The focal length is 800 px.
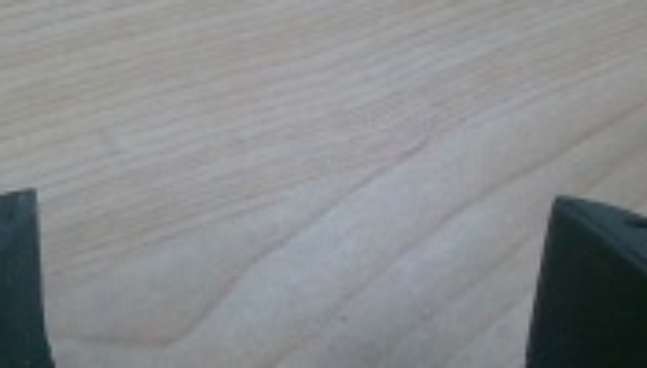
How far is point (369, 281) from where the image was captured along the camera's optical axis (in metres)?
0.128

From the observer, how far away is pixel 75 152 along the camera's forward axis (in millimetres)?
131

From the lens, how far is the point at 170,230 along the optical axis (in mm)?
126

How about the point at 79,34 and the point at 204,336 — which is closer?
the point at 204,336

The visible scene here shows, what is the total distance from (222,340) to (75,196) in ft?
0.113

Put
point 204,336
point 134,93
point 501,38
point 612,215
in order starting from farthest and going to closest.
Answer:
point 501,38 → point 134,93 → point 204,336 → point 612,215

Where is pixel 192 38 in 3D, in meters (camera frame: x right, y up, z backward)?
(-0.025, 0.028, -0.151)

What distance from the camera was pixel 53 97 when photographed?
0.449ft

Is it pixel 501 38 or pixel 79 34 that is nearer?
pixel 79 34

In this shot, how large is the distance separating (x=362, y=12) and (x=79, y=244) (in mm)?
76

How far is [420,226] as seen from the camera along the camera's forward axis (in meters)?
0.136

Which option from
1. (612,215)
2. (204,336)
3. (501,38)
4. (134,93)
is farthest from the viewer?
(501,38)

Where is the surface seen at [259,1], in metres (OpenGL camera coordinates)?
(-0.013, 0.036, -0.161)

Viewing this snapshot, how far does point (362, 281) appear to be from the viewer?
128 mm

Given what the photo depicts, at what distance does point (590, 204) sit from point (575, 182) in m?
0.054

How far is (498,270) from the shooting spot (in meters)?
0.134

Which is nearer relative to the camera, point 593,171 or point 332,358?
point 332,358

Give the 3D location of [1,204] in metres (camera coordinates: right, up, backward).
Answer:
(-0.037, -0.002, -0.087)

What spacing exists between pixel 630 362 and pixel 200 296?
0.061 metres

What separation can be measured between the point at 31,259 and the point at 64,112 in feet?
0.178

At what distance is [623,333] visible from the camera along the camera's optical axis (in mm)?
85

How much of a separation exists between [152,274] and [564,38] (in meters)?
0.099

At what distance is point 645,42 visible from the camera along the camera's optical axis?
0.573ft
